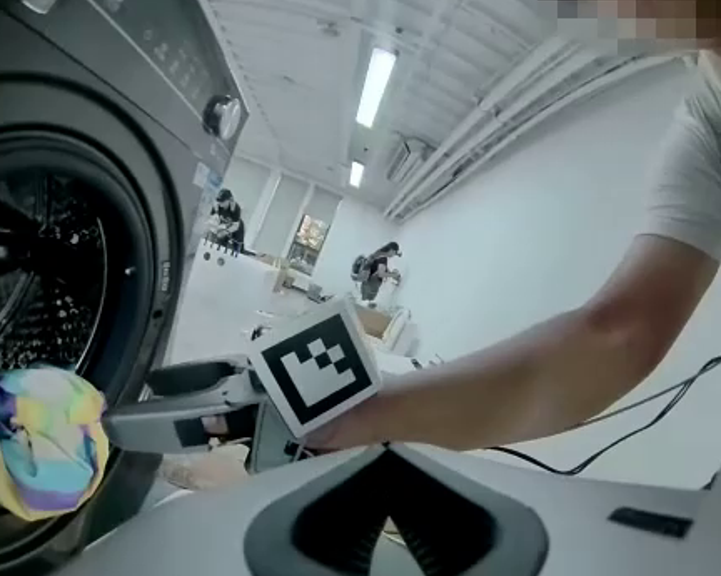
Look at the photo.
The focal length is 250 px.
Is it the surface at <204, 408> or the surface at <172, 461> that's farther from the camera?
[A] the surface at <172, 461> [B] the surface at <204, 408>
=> A
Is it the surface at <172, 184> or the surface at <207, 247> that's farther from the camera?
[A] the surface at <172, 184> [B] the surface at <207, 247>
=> B
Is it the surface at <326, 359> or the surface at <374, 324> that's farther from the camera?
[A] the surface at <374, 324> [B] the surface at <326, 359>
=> A
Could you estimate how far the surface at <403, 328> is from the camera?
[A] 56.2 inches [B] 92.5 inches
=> B
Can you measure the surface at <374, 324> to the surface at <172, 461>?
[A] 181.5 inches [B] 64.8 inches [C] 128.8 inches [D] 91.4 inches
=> D
